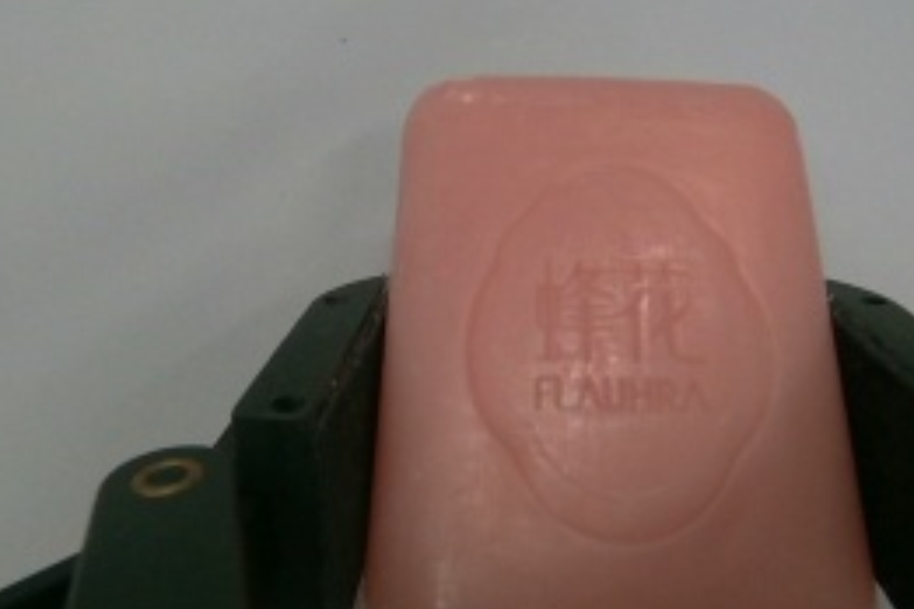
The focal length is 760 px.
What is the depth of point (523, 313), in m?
0.077
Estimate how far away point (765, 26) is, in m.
0.139
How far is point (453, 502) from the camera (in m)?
0.071
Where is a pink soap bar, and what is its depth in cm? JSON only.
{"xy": [621, 565], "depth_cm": 6.9}
